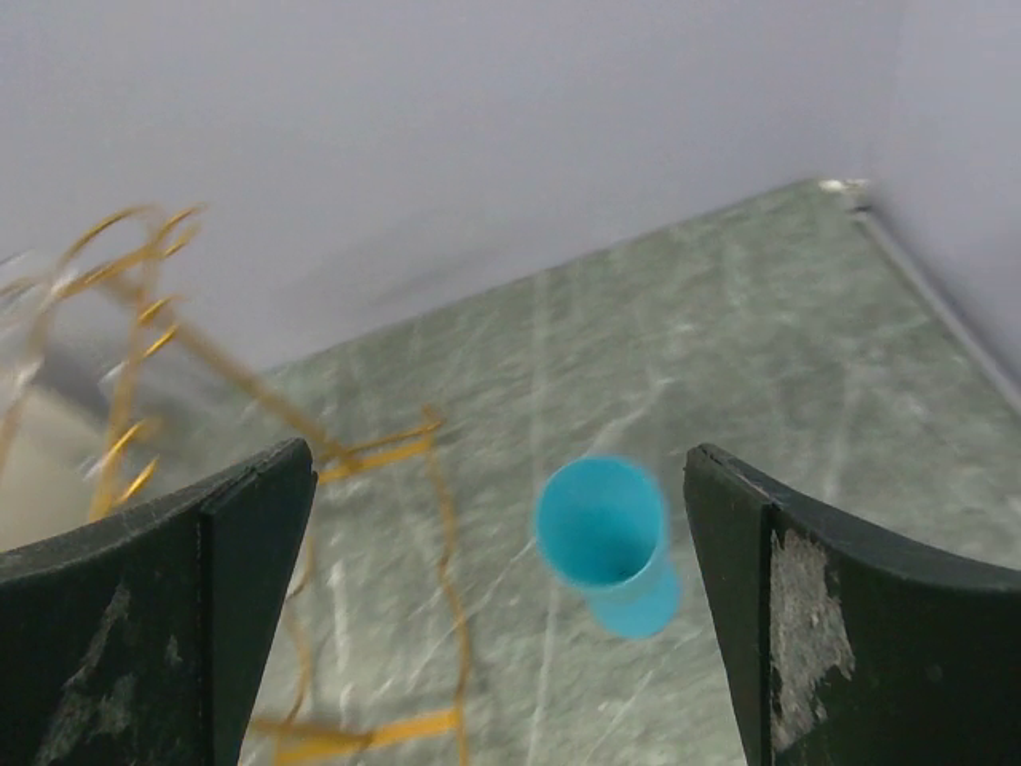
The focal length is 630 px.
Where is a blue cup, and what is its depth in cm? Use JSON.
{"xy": [600, 511], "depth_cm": 43.8}
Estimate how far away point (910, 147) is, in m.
0.60
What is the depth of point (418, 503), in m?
0.61
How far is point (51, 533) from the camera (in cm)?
57.7
